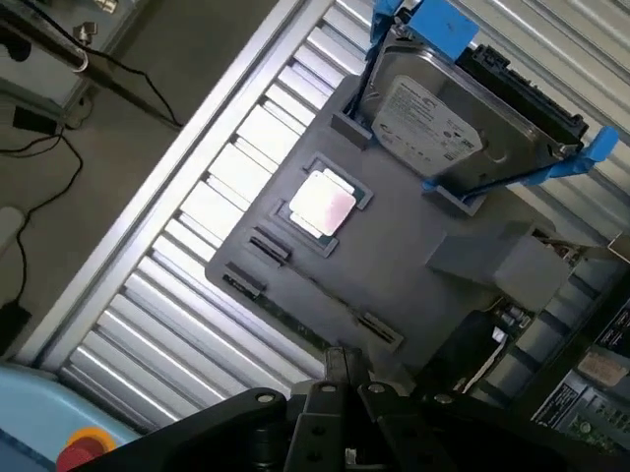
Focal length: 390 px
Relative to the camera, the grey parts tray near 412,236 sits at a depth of 31.7 centimeters.
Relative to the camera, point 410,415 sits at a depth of 9.1 centimeters.
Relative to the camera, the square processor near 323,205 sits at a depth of 30.3 centimeters.
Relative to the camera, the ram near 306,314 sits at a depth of 31.9 centimeters.
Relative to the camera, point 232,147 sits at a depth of 32.3 centimeters.
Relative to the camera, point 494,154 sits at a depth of 20.6 centimeters.
